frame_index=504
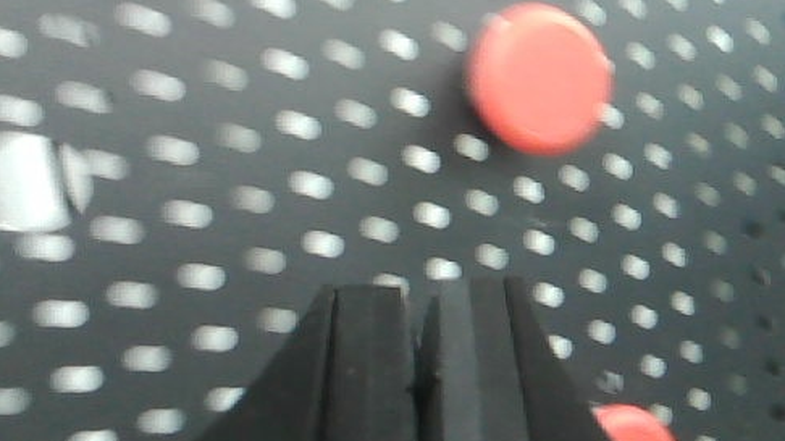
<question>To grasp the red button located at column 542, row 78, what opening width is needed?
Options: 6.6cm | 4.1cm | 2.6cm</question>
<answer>4.1cm</answer>
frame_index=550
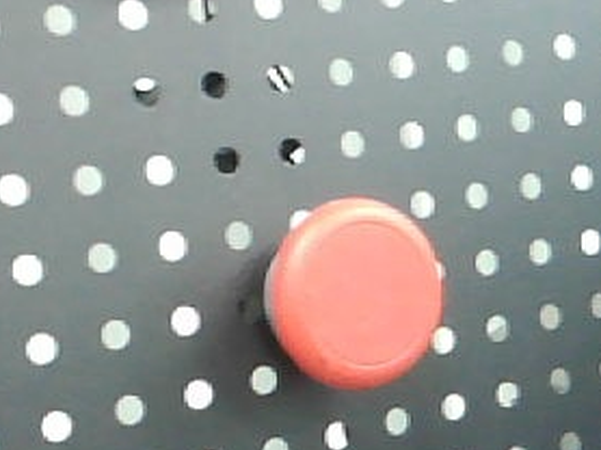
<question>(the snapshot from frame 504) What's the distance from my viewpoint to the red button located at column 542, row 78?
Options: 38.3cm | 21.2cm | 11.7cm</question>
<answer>21.2cm</answer>
